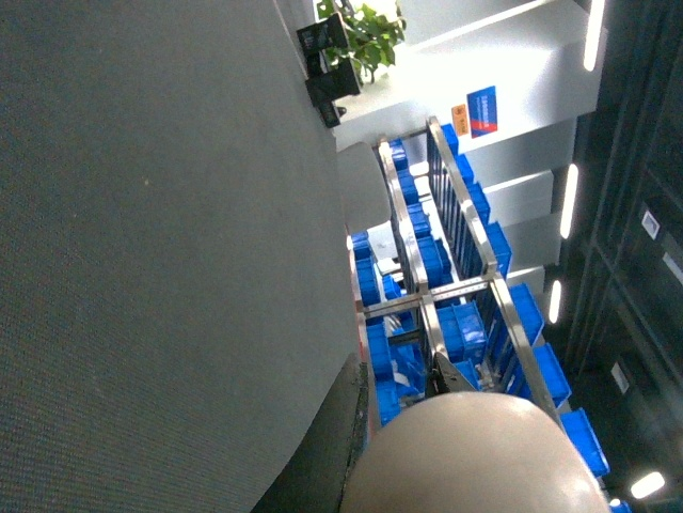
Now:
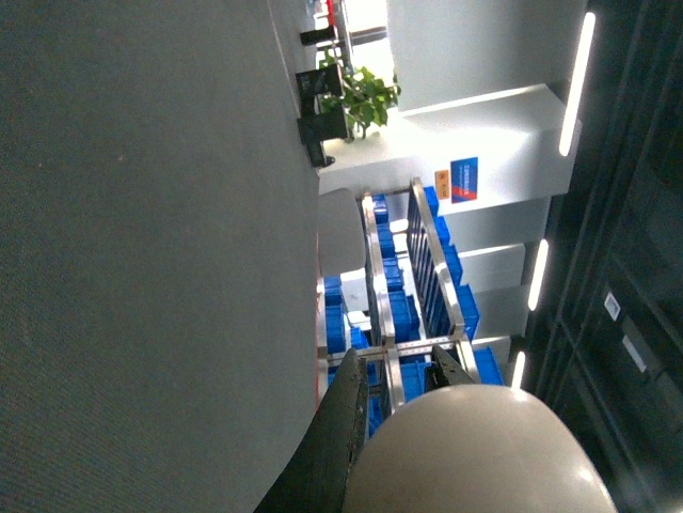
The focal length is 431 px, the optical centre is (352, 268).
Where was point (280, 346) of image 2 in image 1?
[322, 323]
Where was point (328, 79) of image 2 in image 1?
[331, 31]
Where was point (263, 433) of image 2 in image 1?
hidden
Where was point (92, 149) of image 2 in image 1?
[118, 181]
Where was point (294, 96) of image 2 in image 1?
[298, 57]
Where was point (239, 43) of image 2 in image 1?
[236, 15]
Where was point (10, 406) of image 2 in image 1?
[97, 457]
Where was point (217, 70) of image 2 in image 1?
[220, 53]
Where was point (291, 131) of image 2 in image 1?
[302, 97]
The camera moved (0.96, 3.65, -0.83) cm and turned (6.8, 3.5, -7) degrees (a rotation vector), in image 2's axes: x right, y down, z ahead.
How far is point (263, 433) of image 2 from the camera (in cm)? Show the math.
In image 1: hidden, so can't triangulate
Depth by eye ≈ 55.2 cm
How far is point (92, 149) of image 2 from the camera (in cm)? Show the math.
In image 1: (118, 181)
Lens distortion: small
Without the rotation = (118, 181) rotated by (-6.8, -3.5, 7) degrees = (98, 201)
Disparity in y = 201 - 149 = 52 px
Pixels from centre = 201 - 268 = -67 px
Depth = (focal length × move down - pixels from centre × move ahead) / disparity = (431 × 3.65 - (-67) × (-0.83)) / 52 = (1573.15 - 55.61) / 52 = 1517.54 / 52 = 29.2 cm
